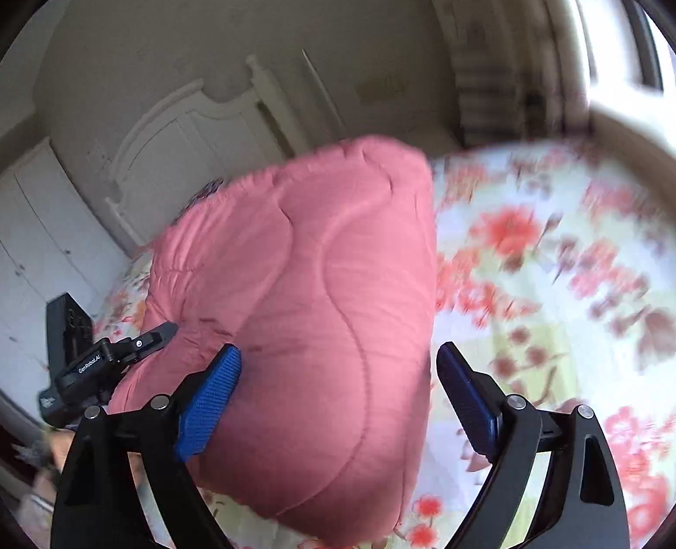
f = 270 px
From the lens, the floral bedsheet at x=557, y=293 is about 14 centimeters away.
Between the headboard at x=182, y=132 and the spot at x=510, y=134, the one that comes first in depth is the spot at x=510, y=134.
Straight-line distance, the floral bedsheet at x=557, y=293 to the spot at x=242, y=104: 126 centimeters.
